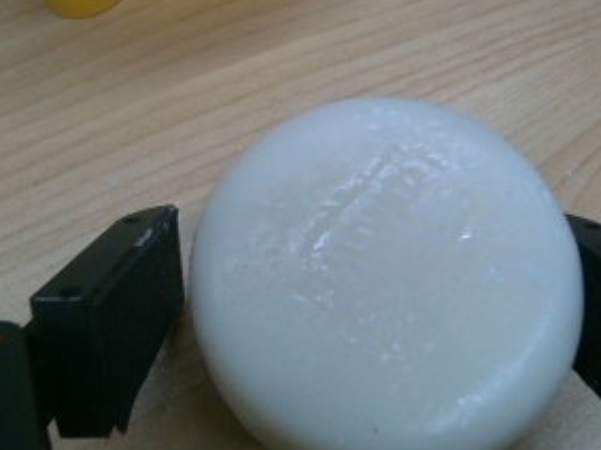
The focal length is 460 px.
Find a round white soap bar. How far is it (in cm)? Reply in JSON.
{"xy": [387, 287], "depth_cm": 6.6}
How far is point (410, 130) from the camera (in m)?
0.075
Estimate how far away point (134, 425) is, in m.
0.094
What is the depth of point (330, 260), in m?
0.068
